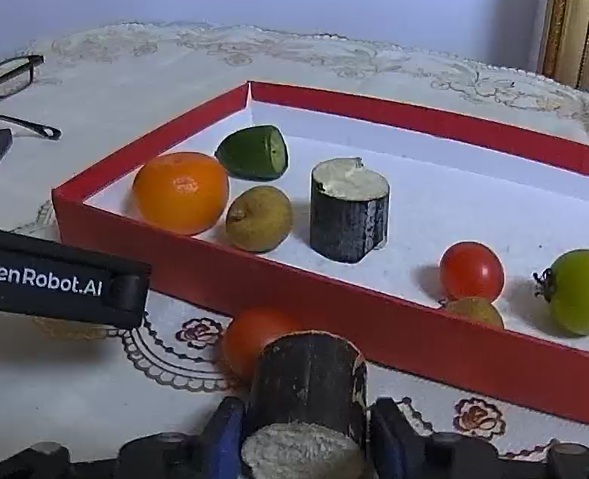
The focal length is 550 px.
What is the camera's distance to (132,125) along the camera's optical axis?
39.2cm

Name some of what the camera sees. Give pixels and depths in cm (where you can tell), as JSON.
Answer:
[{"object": "brown fruit", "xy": [258, 218], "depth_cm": 23.4}, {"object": "red tomato", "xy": [254, 337]}, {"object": "red tray", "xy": [495, 359], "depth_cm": 16.5}]

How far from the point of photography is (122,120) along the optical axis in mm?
399

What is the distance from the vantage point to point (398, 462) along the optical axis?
3.83 inches

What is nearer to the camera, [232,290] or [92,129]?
[232,290]

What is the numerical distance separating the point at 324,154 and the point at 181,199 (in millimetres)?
125

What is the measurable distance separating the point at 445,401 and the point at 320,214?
9.7 cm

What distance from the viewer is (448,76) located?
0.544 meters

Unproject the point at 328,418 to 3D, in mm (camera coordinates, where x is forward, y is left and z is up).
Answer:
(127, -8, -41)

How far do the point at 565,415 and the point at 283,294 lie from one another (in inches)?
4.09

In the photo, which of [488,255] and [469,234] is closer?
[488,255]

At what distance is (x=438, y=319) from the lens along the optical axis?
166 millimetres

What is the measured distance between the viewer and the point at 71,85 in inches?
19.38

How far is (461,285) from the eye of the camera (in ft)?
0.693

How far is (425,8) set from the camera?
884 mm

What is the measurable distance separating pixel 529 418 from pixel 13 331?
0.191m

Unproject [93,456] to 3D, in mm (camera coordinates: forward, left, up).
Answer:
(152, 60, -64)

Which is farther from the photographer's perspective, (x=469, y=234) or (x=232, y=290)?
(x=469, y=234)
